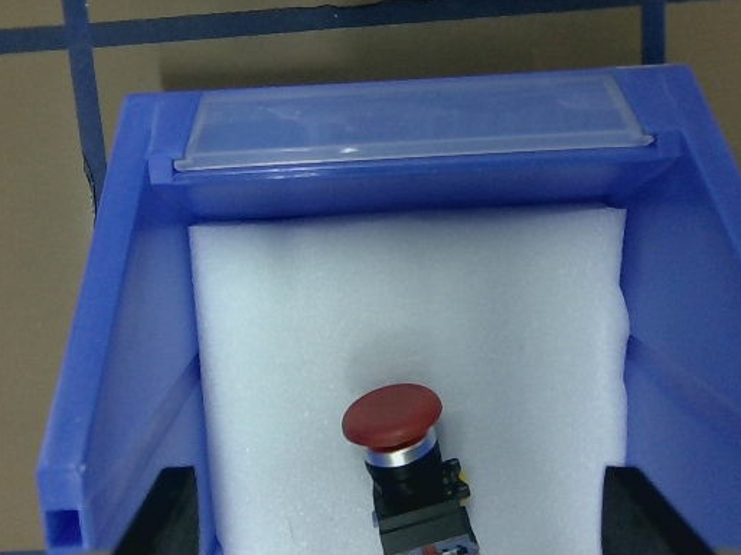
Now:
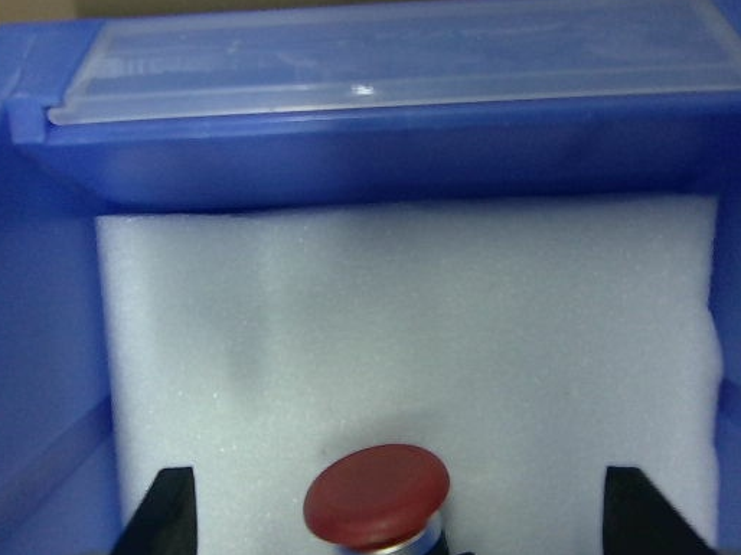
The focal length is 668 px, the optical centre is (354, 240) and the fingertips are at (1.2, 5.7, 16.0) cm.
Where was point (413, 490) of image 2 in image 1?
[417, 412]
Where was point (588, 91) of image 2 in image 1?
[533, 148]
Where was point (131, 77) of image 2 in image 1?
[227, 137]
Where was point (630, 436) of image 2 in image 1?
[566, 375]
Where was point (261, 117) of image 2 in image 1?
[317, 165]
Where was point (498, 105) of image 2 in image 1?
[474, 157]
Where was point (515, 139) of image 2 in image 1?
[485, 176]
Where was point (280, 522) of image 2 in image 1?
[322, 439]
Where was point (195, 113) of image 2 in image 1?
[273, 162]
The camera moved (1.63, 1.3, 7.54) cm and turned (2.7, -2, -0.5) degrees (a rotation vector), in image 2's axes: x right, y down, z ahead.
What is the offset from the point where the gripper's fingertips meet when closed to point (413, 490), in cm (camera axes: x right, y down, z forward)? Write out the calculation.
Same point in image 1: (417, 412)
Lens distortion: small
Without the rotation = (417, 412) rotated by (-2.7, 2, 0.5) degrees = (440, 447)
Disparity in y = 447 - 490 = -43 px
Pixels from centre = 447 - 240 = 207 px
Depth = (focal length * move down - pixels from centre * move ahead) / disparity = (668 * 1.3 - 207 * 7.54) / (-43) = (868.4 - 1560.78) / (-43) = -692.38 / (-43) = 16.1 cm
Right of the camera = (x - centre x) * depth / focal length = (413 - 354) * 16.1 / 668 = 1.4 cm
Down from the camera = (y - centre y) * depth / focal length = (490 - 240) * 16.1 / 668 = 6.0 cm
Offset = (right, down, depth) - fingertips = (1.4, 6.0, 16.1) - (1.2, 5.7, 16.0) = (0.2, 0.3, 0.1) cm
Would the fingertips close on that exact spot? yes
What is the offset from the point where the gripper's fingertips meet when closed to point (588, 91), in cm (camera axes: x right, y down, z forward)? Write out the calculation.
Same point in image 1: (533, 148)
Lens distortion: small
Without the rotation = (533, 148) rotated by (-2.7, 2, 0.5) degrees = (558, 181)
Disparity in y = 181 - 91 = 90 px
Pixels from centre = 181 - 240 = -59 px
Depth = (focal length * move down - pixels from centre * move ahead) / disparity = (668 * 1.3 - (-59) * 7.54) / 90 = (868.4 - (-444.86)) / 90 = 1313.26 / 90 = 14.6 cm
Right of the camera = (x - centre x) * depth / focal length = (588 - 354) * 14.6 / 668 = 5.1 cm
Down from the camera = (y - centre y) * depth / focal length = (91 - 240) * 14.6 / 668 = -3.3 cm
Offset = (right, down, depth) - fingertips = (5.1, -3.3, 14.6) - (1.2, 5.7, 16.0) = (3.9, -9.0, -1.4) cm
Would the fingertips close on that exact spot? no
